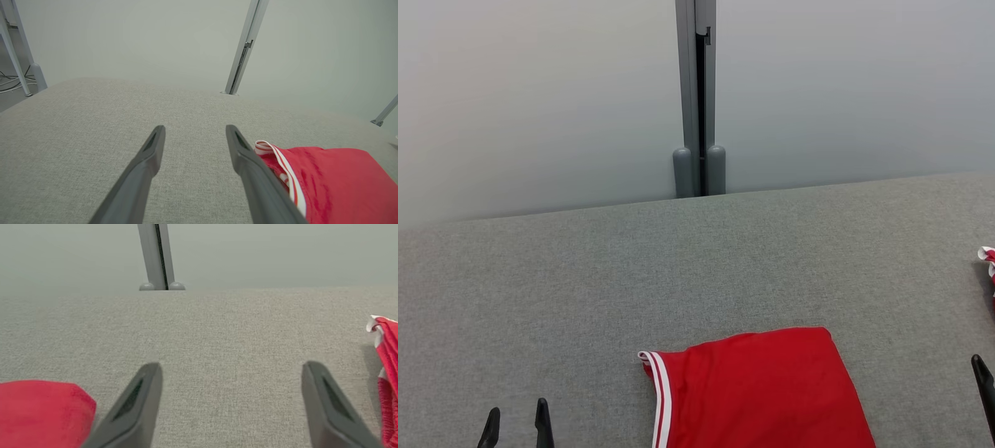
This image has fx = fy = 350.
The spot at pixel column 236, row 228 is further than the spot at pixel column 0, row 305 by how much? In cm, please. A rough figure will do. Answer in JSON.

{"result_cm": 29}

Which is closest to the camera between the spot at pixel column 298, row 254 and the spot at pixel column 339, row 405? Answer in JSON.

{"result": "spot at pixel column 339, row 405"}

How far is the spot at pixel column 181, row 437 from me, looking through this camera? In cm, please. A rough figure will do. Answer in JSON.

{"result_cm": 25}

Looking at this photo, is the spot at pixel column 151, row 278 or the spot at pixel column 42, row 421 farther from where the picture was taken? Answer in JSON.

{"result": "spot at pixel column 151, row 278"}

